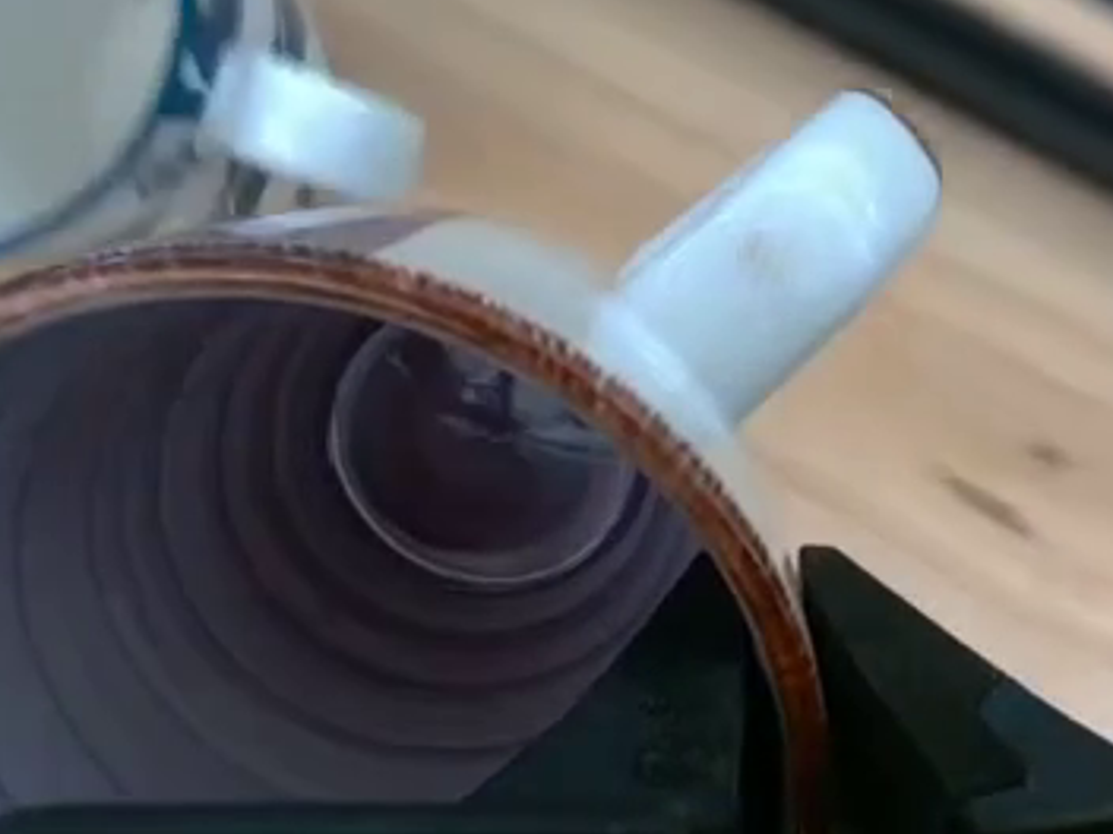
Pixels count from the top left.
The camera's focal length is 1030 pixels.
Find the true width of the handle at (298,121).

approximately 18 millimeters

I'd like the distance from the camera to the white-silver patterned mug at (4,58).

approximately 167 millimeters

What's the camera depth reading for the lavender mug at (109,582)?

approximately 116 millimeters

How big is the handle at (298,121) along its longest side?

approximately 37 millimeters

